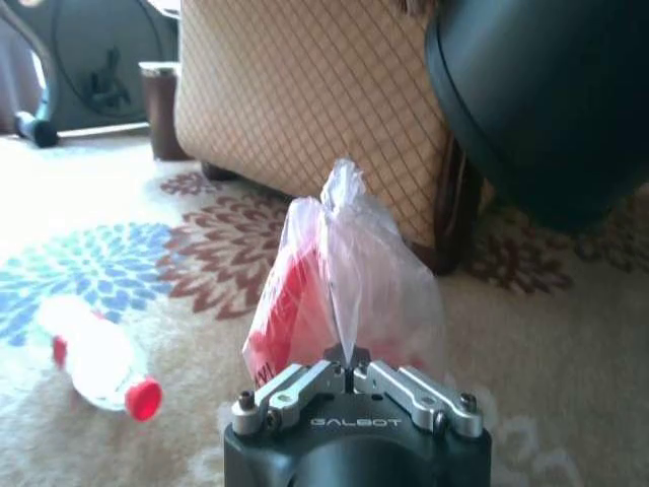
<question>please estimate depth for the bottle near (102,357)
Give it in centimeters.</question>
<answer>36.3</answer>
<question>Please compare the surface at (48,135) and the surface at (239,317) and say which is nearer to the camera.</question>
<answer>surface at (239,317)</answer>
<question>For this image, determine the depth of the surface at (194,309). Give it in centimeters.</question>
<answer>50.6</answer>
